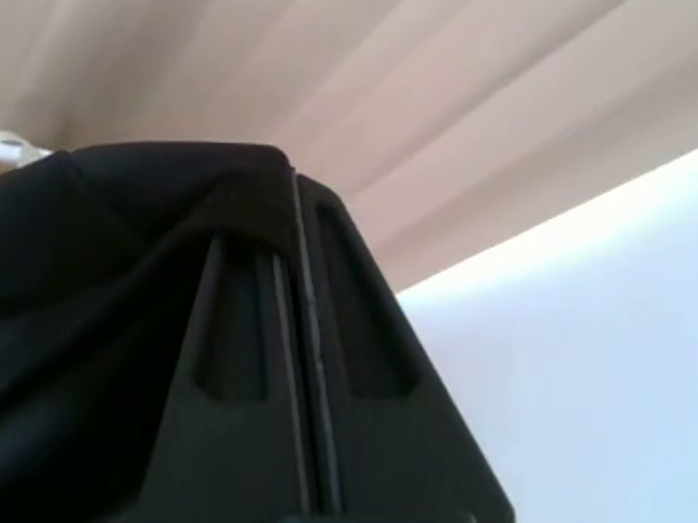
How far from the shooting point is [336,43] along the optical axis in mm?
850

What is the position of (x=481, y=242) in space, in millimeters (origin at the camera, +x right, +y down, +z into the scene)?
(207, -32, 1105)

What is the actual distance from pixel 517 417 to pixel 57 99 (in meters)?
0.859

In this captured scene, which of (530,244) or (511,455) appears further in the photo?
(530,244)

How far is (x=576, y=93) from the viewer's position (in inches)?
34.21

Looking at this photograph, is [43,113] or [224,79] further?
[43,113]

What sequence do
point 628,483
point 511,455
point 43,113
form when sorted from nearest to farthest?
point 628,483
point 511,455
point 43,113

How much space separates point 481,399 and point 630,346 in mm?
219

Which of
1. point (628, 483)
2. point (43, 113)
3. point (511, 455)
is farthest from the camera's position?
point (43, 113)

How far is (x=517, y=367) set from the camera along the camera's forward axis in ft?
3.151

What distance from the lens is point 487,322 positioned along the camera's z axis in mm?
1048

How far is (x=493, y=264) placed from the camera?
1107 mm

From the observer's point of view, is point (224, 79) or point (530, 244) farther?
point (530, 244)

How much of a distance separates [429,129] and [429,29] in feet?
0.555

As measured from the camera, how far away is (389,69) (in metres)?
0.875

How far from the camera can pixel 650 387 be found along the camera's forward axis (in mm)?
796

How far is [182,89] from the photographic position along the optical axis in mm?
944

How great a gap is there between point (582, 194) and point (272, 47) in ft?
1.577

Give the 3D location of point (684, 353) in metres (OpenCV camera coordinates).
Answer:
(0.359, 0.098, 0.789)

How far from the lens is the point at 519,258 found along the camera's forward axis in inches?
41.96

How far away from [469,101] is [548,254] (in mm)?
269

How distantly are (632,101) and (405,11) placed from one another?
306mm

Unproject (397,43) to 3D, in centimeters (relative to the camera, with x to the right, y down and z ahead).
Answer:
(6.0, -27.8, 84.0)
